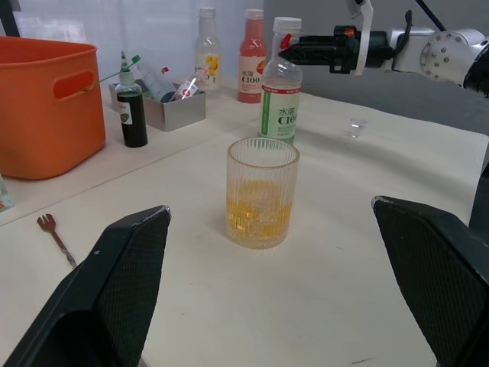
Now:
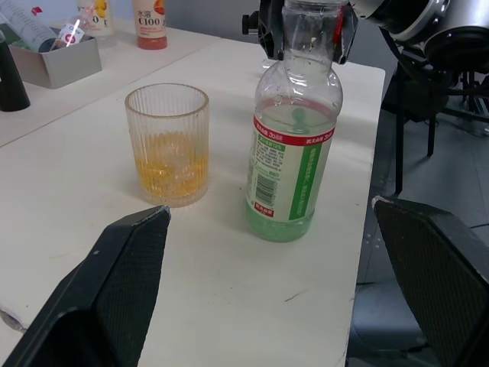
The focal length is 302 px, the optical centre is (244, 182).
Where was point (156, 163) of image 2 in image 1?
[245, 206]
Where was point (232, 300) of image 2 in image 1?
[299, 350]
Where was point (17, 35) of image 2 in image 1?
[147, 88]
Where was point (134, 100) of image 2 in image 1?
[234, 150]
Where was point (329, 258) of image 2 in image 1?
[406, 329]
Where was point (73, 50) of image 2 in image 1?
[187, 102]
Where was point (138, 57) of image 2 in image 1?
[237, 109]
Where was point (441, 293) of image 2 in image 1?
on the gripper
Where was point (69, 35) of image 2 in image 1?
[186, 90]
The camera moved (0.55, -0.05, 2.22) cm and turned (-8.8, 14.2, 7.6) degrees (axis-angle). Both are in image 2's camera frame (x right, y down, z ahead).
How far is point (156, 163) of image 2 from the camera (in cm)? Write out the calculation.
Match in image 1: (245, 206)
Lens distortion: small
Without the rotation = (245, 206) rotated by (8.8, -14.2, -7.6) degrees = (169, 164)
Disparity in x = 169 - 156 = 13 px
Pixels from centre = 169 - 244 = -75 px
Depth = (focal length × move right - pixels from centre × move ahead) / disparity = (302 × 0.55 - (-75) × 2.22) / 13 = (166.1 - (-166.5)) / 13 = 332.6 / 13 = 25.6 cm
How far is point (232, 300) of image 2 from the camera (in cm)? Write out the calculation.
Match in image 1: (299, 350)
Lens distortion: small
Without the rotation = (299, 350) rotated by (8.8, -14.2, -7.6) degrees = (239, 288)
Disparity in y = 288 - 300 = -12 px
Pixels from centre = 288 - 182 = 106 px
Depth = (focal length × move down - pixels from centre × move ahead) / disparity = (302 × (-0.05) - 106 × 2.22) / (-12) = (-15.1 - 235.32) / (-12) = -250.42 / (-12) = 20.9 cm
